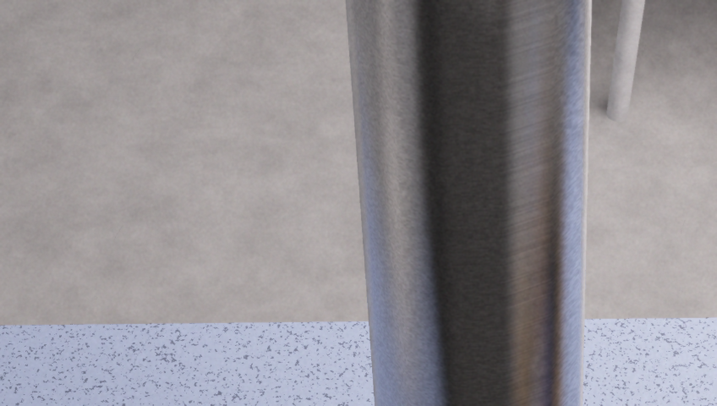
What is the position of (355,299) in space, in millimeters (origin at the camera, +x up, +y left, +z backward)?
(-112, 3, -2151)

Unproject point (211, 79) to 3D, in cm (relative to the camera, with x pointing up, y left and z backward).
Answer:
(16.3, 19.5, -243.9)

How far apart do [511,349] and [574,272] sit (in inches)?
1.14

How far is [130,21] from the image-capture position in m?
2.53

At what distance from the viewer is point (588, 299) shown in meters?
2.15

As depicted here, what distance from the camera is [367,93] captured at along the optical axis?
0.50 meters

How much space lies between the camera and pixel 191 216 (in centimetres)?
224.9

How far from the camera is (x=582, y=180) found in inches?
20.64

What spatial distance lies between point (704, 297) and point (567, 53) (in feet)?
5.63

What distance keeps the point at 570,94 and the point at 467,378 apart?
0.316 ft

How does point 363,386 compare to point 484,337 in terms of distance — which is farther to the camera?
point 363,386

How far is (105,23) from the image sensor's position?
2.52 metres

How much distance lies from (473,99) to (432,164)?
25mm

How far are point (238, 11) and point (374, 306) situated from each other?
202.6 cm

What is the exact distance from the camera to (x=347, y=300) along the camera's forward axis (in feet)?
7.05

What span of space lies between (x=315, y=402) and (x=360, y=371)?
1.41 inches

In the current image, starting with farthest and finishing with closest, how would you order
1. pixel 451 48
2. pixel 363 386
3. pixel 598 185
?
pixel 598 185, pixel 363 386, pixel 451 48

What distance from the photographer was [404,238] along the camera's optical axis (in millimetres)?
518

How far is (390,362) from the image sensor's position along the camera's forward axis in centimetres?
55.7

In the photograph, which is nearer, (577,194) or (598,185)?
(577,194)

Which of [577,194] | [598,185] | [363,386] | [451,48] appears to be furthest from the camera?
[598,185]

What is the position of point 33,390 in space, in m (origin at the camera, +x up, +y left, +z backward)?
(-0.111, 0.193, -1.091)

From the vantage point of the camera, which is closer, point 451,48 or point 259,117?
point 451,48
